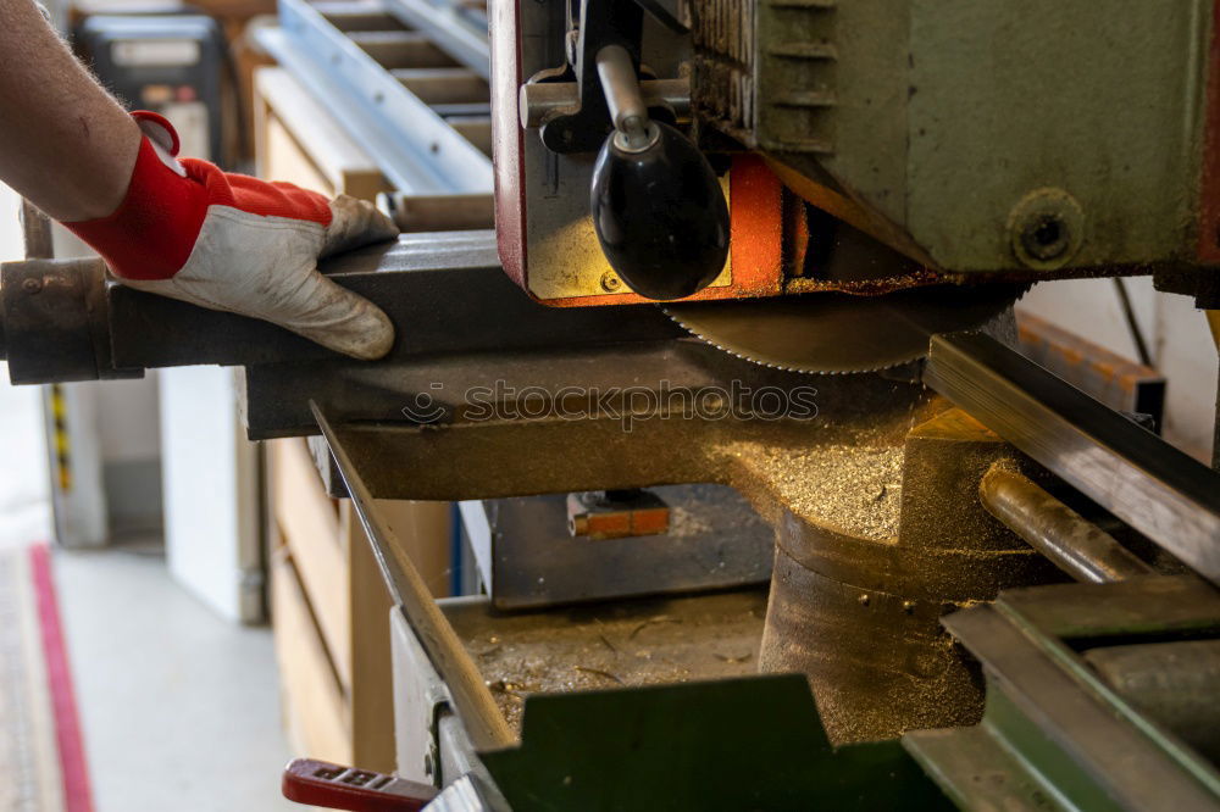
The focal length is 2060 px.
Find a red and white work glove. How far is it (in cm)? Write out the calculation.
Pixel: (239, 244)
Opposite edges: (125, 198), (393, 327)
Size in pixels = √((393 - 125)² + (327 - 198)²) = 297 px
True size ≈ 20.5 cm
Depth = focal length × true size / size in pixels = 2060 × 20.5 / 297 = 142.2 cm
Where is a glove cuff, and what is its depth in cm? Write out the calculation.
Pixel: (150, 212)
Opposite edges: (129, 278), (172, 127)
Size in pixels = √((172 - 129)² + (278 - 127)²) = 157 px
True size ≈ 10.6 cm
Depth = focal length × true size / size in pixels = 2060 × 10.6 / 157 = 139.1 cm
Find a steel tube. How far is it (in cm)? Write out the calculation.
Pixel: (1057, 529)
Opposite edges: (982, 480), (1136, 577)
Size in pixels = √((1136 - 982)² + (577 - 480)²) = 182 px
True size ≈ 10.7 cm
Depth = focal length × true size / size in pixels = 2060 × 10.7 / 182 = 121.1 cm
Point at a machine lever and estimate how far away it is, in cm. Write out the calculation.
Pixel: (653, 194)
Opposite edges: (606, 45), (685, 296)
Size in pixels = √((685 - 606)² + (296 - 45)²) = 263 px
True size ≈ 15.2 cm
Depth = focal length × true size / size in pixels = 2060 × 15.2 / 263 = 119.1 cm
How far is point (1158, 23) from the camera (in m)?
1.131
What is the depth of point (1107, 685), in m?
1.022
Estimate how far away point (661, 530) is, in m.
1.626
